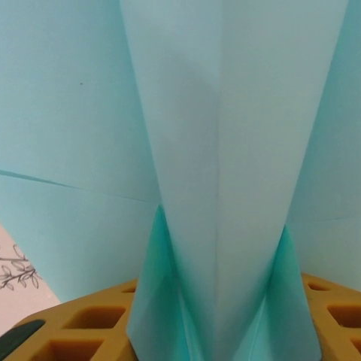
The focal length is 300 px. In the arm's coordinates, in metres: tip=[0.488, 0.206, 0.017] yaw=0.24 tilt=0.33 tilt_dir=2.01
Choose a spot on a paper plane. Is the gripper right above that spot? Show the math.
Paper plane: at (223, 150)
Going straight down, the gripper lands at: (225, 287)
Error right in the picture ≈ 0.001 m
Error up in the picture ≈ 0.044 m
Picture right, in the arm's axes = (cos(yaw), sin(yaw)) = (cos(0.24), sin(0.24)) = (0.971, 0.238)
Picture up, in the arm's axes = (-sin(yaw), cos(yaw)) = (-0.238, 0.971)
Move = error right × picture right + error up × picture up = 0.001 × (0.971, 0.238) + 0.044 × (-0.238, 0.971) = (-0.010, 0.043) m
New position = tip + move = (0.488, 0.206) + (-0.010, 0.043) = (0.478, 0.249) m
Distance to move = √((-0.010)² + 0.043²) = 0.044 m
Lined up (within 0.02 m)? 0.044 ≥ 0.02, so no
